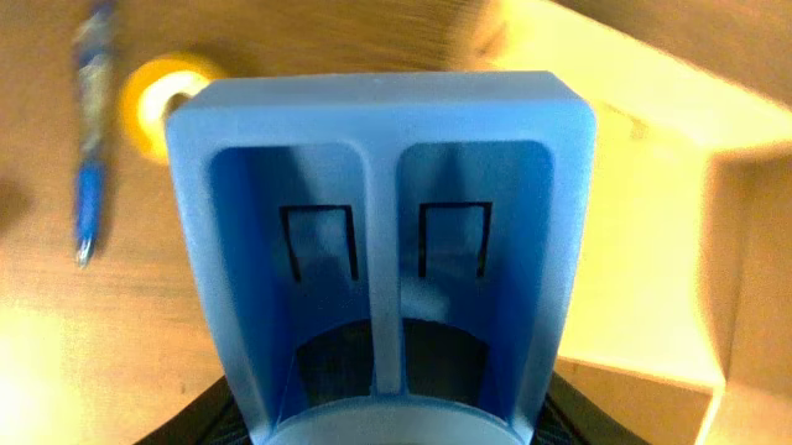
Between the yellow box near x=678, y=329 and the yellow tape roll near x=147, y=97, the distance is 310 millimeters.
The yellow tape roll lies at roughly 211 millimeters from the camera.
